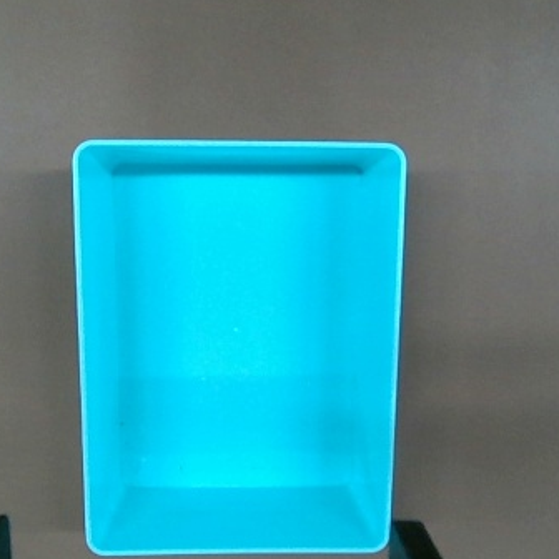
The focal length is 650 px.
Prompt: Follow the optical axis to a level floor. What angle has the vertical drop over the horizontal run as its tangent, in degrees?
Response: About 82°

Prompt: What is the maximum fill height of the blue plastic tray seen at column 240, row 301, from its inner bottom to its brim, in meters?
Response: About 0.11 m

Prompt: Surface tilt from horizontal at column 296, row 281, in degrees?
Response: About 0°

